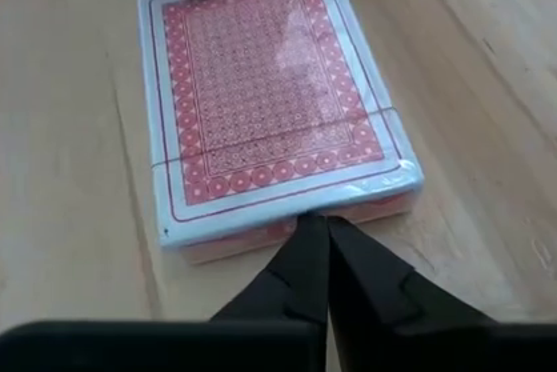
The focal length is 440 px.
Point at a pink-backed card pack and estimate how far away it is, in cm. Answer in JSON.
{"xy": [280, 143], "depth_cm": 11.3}
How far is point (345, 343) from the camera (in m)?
0.084
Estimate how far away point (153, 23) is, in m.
0.139
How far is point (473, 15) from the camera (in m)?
0.152
